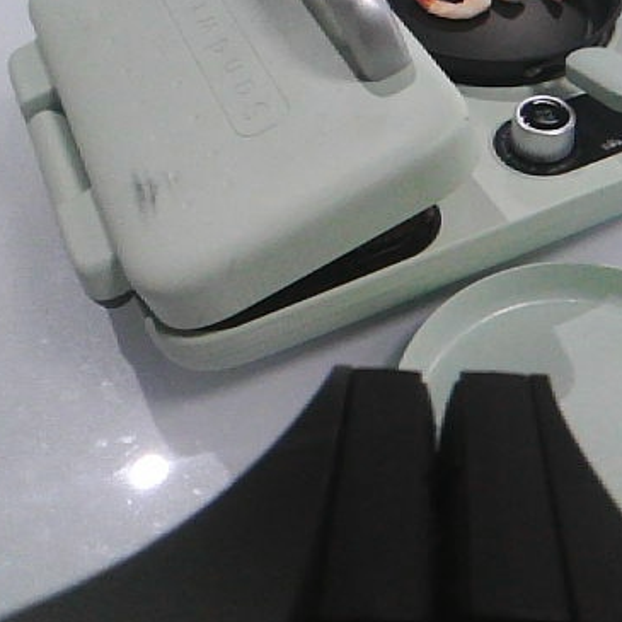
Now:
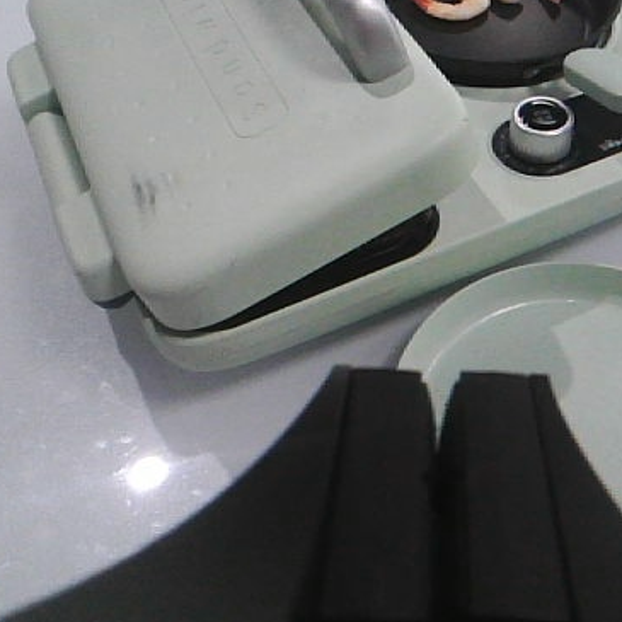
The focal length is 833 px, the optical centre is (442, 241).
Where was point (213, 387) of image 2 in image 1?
[214, 387]
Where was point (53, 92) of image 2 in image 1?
[54, 91]
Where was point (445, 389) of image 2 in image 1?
[445, 389]
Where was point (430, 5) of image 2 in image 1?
[432, 4]
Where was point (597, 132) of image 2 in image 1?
[599, 131]
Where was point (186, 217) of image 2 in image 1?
[187, 216]
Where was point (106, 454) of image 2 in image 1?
[107, 453]
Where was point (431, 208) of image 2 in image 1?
[433, 208]
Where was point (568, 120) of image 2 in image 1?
[570, 119]
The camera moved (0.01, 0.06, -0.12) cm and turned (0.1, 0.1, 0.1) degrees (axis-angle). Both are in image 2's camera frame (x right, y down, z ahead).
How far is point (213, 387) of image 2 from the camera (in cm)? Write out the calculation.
Same point in image 1: (214, 387)
Lens distortion: small
With the camera's turn undone = (214, 387) rotated by (-0.1, -0.1, -0.1) degrees = (213, 389)
Shift in y = 389 - 387 = 2 px, too small to triangulate
Depth by eye ≈ 42.1 cm
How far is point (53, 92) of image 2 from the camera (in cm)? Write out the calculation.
Same point in image 1: (54, 91)
Lens distortion: small
With the camera's turn undone = (54, 91) rotated by (-0.1, -0.1, -0.1) degrees = (52, 93)
Shift in x = 52 - 53 = -1 px, too small to triangulate
Depth by eye ≈ 43.5 cm
